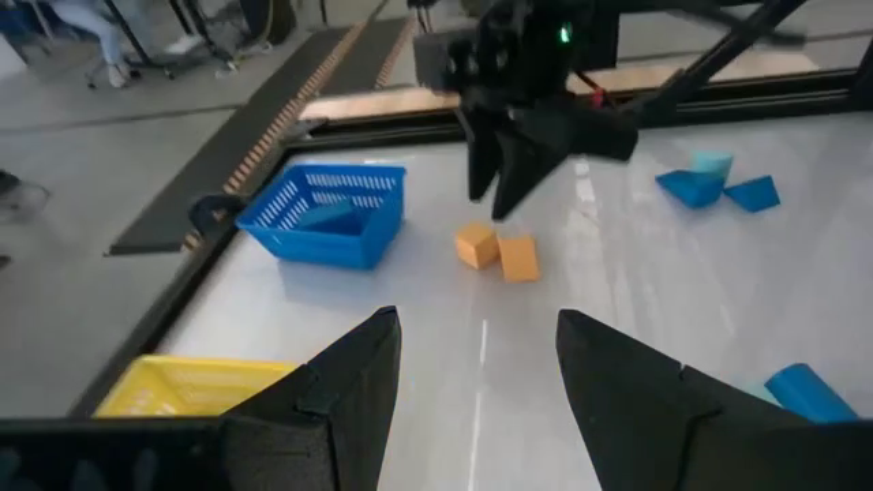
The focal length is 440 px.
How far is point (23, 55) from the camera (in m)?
4.263
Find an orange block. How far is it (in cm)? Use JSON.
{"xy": [478, 247], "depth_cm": 41.0}
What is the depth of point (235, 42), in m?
3.837
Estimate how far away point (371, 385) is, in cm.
7.7
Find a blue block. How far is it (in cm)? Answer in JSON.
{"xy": [756, 197], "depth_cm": 40.7}
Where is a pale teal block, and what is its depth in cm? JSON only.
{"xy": [711, 162], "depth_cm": 44.2}
